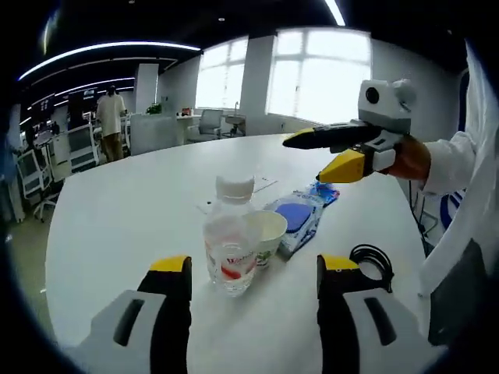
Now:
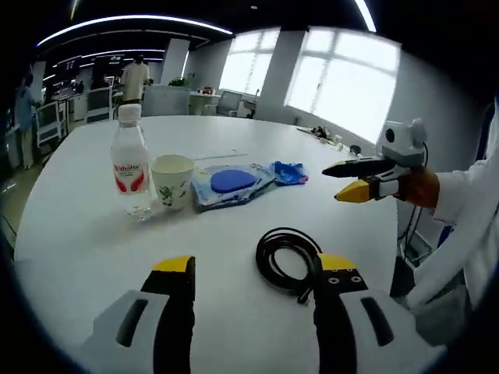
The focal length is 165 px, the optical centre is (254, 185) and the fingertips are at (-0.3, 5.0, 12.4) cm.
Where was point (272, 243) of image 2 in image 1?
[357, 261]
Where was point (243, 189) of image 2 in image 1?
[307, 222]
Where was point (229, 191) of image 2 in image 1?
[300, 228]
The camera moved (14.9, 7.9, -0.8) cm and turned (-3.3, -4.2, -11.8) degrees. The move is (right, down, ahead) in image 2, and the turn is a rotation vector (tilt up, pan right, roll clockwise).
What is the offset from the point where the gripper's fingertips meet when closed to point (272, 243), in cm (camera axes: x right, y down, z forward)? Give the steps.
Match in image 1: (357, 261)
Lens distortion: too large to triangulate
Depth by eye ~ 24.4 cm
Right of the camera ~ 2.8 cm
Down from the camera ~ 9.1 cm
From the fingertips = (right, down, depth) - fingertips = (2.8, 9.1, 24.4) - (-0.3, 5.0, 12.4) = (3.1, 4.1, 12.0) cm
Is that point where the fingertips would close? no
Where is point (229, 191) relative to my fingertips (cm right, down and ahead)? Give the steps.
Match in image 1: (300, 228)
Lens distortion: small
Without the rotation = (300, 228) rotated by (3.3, 4.2, 11.8) degrees = (303, 229)
Shift in x = 303 - 229 = 74 px
Pixels from centre = 303 - 254 = 49 px
Depth = (focal length * move right - pixels from centre * move ahead) / shift = (165 * 14.9 - 49 * (-0.8)) / 74 = (2458.5 - (-39.2)) / 74 = 2497.7 / 74 = 33.8 cm
Right of the camera = (x - centre x) * depth / focal length = (229 - 254) * 33.8 / 165 = -5.1 cm
Down from the camera = (y - centre y) * depth / focal length = (191 - 185) * 33.8 / 165 = 1.2 cm
From the fingertips = (right, down, depth) - fingertips = (-5.1, 1.2, 33.8) - (-0.3, 5.0, 12.4) = (-4.8, -3.8, 21.4) cm
Is that point where the fingertips would close? no
